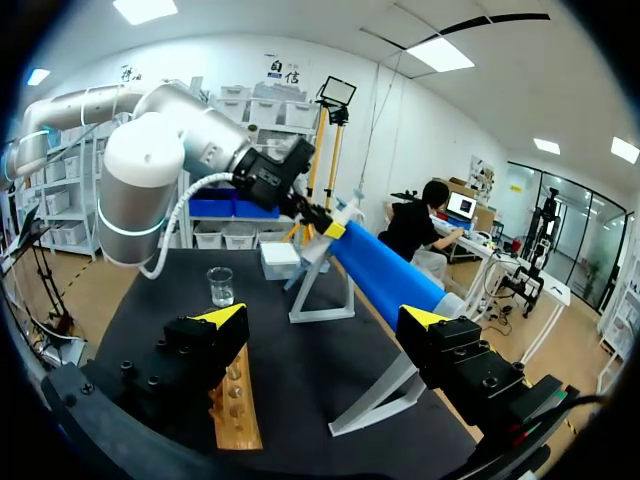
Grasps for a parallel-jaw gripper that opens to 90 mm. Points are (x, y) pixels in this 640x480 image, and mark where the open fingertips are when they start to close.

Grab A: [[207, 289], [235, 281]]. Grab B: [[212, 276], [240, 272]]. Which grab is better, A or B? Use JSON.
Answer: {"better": "A", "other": "slips"}

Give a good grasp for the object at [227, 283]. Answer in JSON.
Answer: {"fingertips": [[204, 285], [237, 282]]}

